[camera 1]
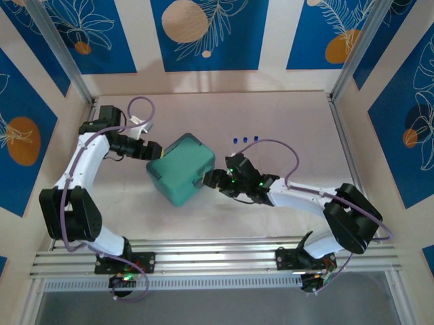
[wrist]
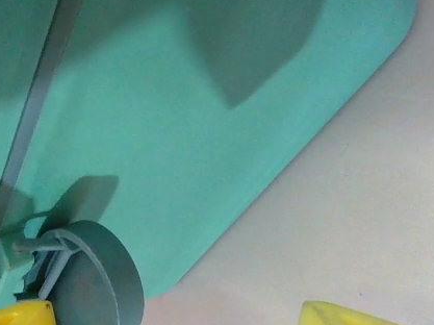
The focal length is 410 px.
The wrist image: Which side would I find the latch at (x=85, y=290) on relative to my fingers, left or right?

left

